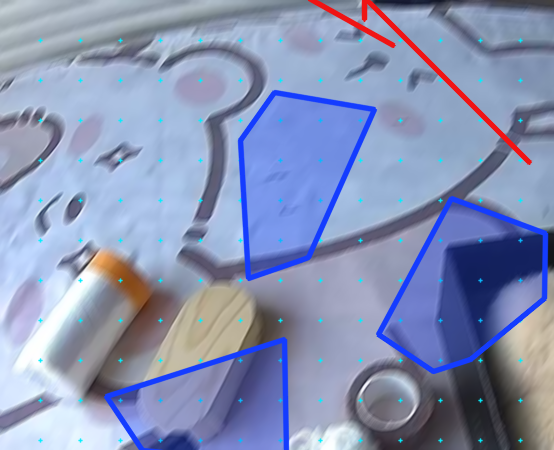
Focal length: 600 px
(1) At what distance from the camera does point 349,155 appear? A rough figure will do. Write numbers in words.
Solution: Forty-three centimetres.
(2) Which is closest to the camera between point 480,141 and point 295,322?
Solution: Point 295,322.
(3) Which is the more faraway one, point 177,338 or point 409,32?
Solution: Point 409,32.
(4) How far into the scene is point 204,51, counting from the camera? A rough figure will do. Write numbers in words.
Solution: Fifty-four centimetres.
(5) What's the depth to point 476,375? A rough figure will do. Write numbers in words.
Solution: Twenty-five centimetres.
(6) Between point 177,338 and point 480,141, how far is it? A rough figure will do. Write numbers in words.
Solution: Twenty-six centimetres.
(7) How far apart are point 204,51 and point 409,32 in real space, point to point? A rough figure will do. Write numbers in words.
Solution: Nineteen centimetres.
